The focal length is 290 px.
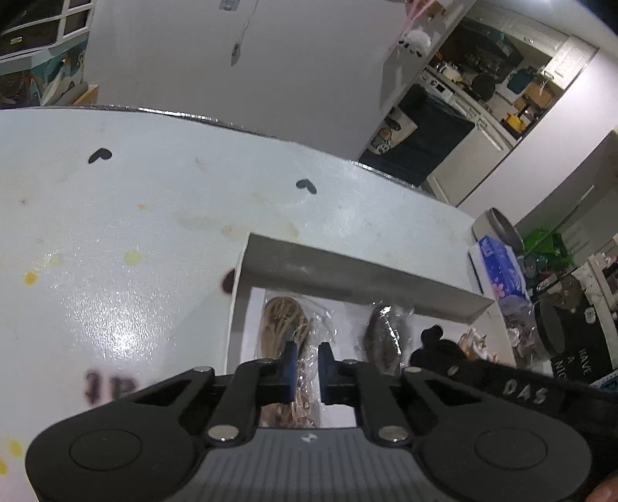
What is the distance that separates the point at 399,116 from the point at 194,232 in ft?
3.497

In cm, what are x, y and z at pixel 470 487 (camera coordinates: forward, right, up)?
(3.7, 3.1, -3.9)

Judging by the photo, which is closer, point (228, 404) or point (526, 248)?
point (228, 404)

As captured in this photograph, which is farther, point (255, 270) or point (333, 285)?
point (333, 285)

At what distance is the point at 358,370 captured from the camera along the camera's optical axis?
102mm

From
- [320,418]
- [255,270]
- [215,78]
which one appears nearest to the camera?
[320,418]

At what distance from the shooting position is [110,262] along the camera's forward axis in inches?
7.78

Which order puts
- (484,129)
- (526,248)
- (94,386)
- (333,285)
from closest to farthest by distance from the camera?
(94,386) → (333,285) → (526,248) → (484,129)

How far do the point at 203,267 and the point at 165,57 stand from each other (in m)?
0.911

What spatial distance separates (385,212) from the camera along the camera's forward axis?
0.393m

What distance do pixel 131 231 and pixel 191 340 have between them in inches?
4.51

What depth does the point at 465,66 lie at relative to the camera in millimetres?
2074

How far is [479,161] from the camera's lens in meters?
1.648

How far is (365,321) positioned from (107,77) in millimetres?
1129

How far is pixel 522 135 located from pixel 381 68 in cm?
130.2

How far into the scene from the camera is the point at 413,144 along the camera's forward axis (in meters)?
1.084

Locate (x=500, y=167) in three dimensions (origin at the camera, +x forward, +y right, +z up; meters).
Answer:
(1.473, 1.264, 0.759)

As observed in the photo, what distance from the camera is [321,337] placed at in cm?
24.4

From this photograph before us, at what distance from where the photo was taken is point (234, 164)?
31.7 cm

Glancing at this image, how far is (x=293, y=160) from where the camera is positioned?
369 mm

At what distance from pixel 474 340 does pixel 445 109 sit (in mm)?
1079

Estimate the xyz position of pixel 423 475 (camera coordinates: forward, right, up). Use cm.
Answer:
(4.5, 2.3, -3.9)

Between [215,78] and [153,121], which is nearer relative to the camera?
[153,121]
